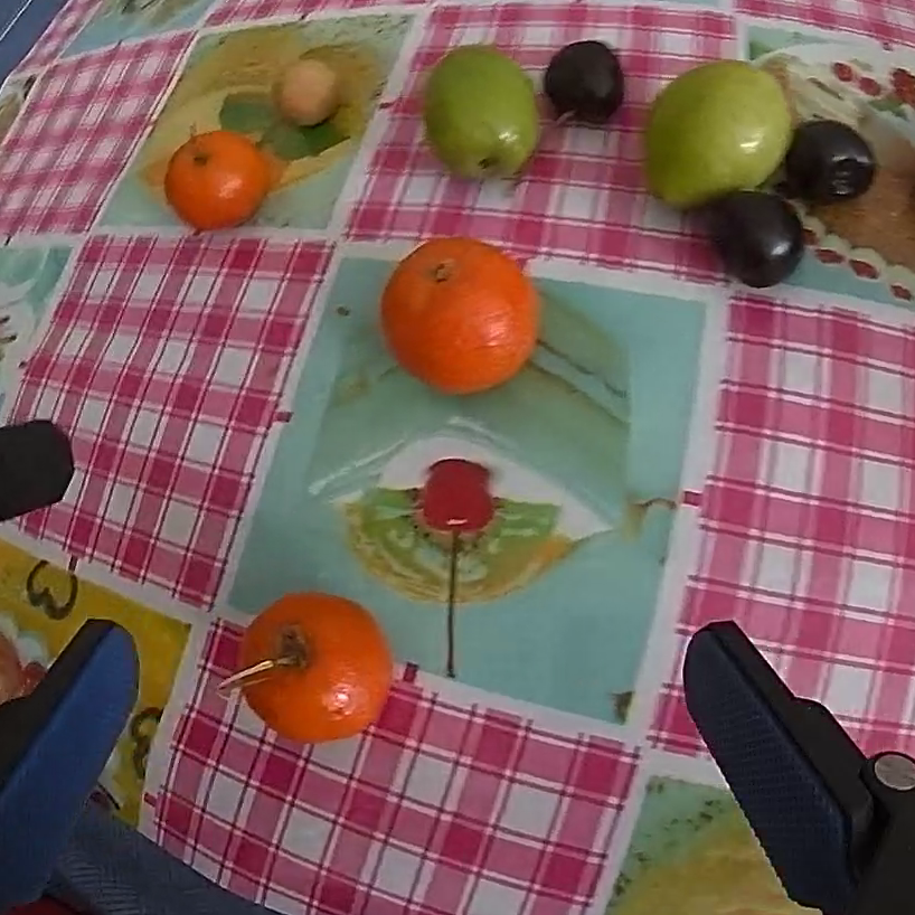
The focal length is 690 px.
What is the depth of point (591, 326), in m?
0.18
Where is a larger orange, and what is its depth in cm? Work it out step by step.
Pixel: (455, 310)
Opposite edges: (392, 272), (528, 357)
Span in pixels = √((528 - 392)² + (357 - 272)²) = 160 px
Real span ≈ 3.9 cm
Distance = focal length · real span / span in pixels = 690 · 3.9 / 160 = 16.8 cm
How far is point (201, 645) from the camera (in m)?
0.18
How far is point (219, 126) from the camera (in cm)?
25.4
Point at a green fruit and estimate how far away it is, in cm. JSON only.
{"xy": [717, 129], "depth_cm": 15.4}
